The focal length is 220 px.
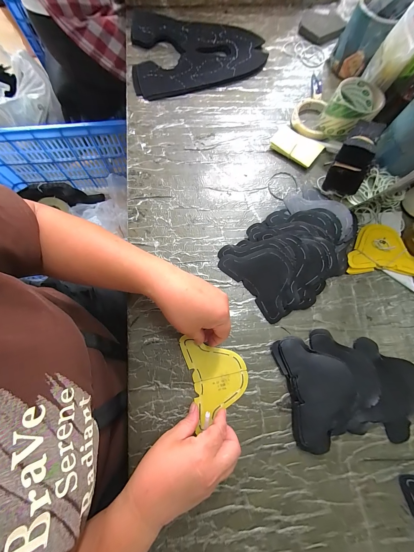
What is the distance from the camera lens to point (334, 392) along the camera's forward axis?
311mm

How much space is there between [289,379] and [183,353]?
163 millimetres

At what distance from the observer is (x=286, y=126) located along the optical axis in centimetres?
45.4

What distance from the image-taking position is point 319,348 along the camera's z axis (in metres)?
0.34

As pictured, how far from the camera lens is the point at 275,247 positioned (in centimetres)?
35.4

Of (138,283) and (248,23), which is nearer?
(138,283)

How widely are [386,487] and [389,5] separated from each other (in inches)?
33.78

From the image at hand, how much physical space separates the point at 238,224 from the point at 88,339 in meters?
0.30

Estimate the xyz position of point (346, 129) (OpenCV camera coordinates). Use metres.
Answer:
(0.261, -0.274, 0.409)

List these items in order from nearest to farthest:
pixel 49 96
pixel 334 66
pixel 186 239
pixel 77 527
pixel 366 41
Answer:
pixel 77 527
pixel 186 239
pixel 366 41
pixel 334 66
pixel 49 96

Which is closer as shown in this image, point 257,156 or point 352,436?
point 352,436

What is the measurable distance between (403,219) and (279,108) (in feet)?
1.11

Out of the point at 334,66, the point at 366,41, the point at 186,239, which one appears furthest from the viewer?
the point at 334,66

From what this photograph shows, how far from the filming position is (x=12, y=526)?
5.98 inches

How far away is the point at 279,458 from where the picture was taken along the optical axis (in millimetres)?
302

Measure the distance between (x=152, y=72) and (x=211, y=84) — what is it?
0.13 metres

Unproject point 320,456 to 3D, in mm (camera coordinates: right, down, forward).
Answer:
(158, 251, 304)

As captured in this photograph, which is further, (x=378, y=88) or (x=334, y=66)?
(x=334, y=66)

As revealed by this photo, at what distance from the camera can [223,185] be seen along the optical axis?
0.42 meters

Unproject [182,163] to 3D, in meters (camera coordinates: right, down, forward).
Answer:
(-0.048, -0.219, 0.423)

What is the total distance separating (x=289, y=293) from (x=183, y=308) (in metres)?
0.18

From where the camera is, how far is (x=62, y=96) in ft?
2.59

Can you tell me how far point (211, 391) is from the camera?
31.8 cm
